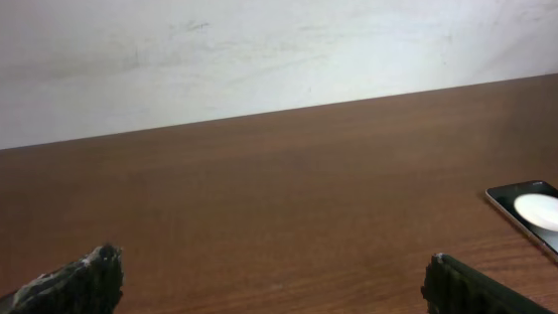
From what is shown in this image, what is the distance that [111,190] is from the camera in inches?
18.09

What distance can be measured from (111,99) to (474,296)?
0.635 meters

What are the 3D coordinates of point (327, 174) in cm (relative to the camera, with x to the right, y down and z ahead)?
(6.6, 2.4, 44.0)

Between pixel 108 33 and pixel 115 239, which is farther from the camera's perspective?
pixel 108 33

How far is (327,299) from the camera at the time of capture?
281 millimetres

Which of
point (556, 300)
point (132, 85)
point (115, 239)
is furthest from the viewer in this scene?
point (132, 85)

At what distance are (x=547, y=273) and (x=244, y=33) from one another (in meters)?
0.512

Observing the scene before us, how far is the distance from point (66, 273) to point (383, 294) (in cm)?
26.2

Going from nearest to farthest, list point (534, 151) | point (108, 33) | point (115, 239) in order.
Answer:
point (115, 239) → point (534, 151) → point (108, 33)

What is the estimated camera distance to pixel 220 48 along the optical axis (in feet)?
1.864

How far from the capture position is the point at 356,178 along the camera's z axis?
427mm

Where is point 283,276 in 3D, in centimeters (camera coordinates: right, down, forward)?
(0.4, 11.1, 30.6)

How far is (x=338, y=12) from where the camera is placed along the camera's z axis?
0.561 metres

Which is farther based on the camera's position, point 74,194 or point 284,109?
point 284,109

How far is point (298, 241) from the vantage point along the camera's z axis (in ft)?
1.122

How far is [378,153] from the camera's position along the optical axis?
0.472 meters

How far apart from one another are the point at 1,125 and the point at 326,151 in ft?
1.919

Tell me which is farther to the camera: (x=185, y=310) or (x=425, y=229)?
(x=425, y=229)

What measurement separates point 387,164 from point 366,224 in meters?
0.126

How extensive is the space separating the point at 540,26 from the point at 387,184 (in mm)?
507

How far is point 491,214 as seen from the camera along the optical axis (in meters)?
0.345

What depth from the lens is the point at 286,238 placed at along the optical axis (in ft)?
1.142

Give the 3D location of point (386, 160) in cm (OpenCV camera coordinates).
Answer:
(14.9, 0.5, 45.5)
